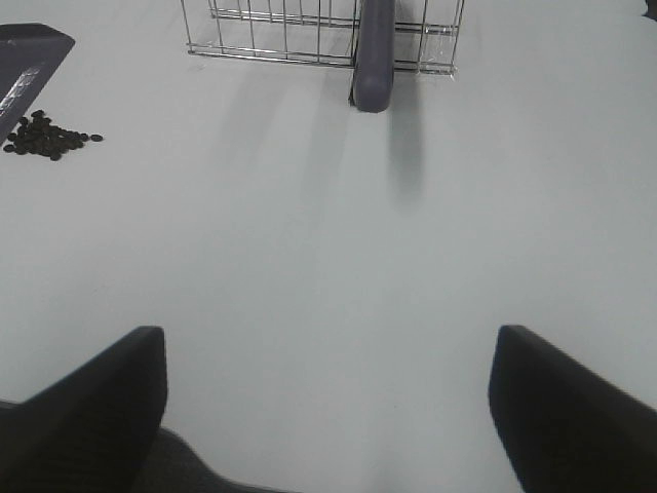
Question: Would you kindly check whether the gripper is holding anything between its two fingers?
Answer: No, there is nothing held between the gripper's fingers.

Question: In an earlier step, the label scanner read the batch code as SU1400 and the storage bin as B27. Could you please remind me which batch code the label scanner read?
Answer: SU1400

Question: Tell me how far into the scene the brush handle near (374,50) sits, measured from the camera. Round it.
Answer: Approximately 15 in.

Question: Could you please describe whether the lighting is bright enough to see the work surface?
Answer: Yes, it's bright enough, with soft shadows.

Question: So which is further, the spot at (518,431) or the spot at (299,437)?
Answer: The spot at (299,437).

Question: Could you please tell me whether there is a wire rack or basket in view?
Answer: Yes, there is.

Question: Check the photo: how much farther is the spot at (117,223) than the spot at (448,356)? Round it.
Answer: Approximately 3 in.

